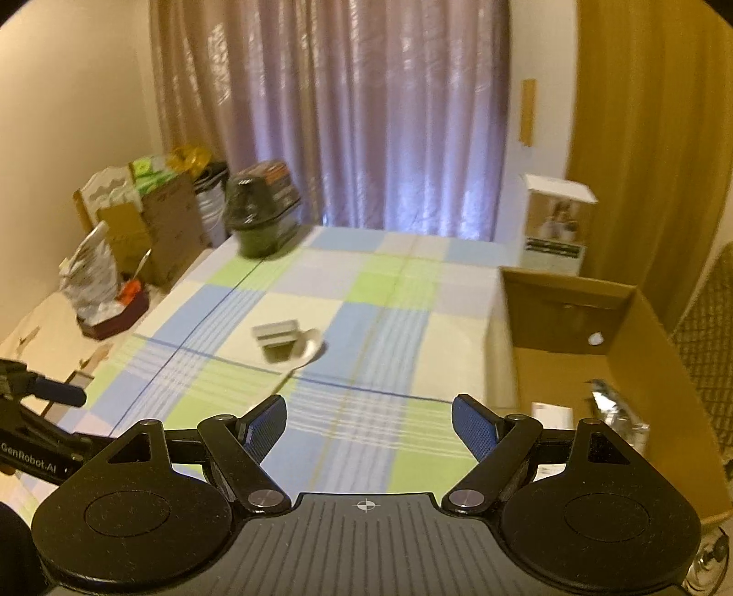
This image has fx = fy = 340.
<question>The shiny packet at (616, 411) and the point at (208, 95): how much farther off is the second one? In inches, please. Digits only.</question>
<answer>42.7</answer>
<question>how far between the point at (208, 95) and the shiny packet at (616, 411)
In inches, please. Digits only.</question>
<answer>79.1</answer>
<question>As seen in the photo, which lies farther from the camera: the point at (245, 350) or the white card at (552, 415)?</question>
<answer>point at (245, 350)</answer>
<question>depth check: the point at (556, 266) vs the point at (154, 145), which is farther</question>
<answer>point at (154, 145)</answer>
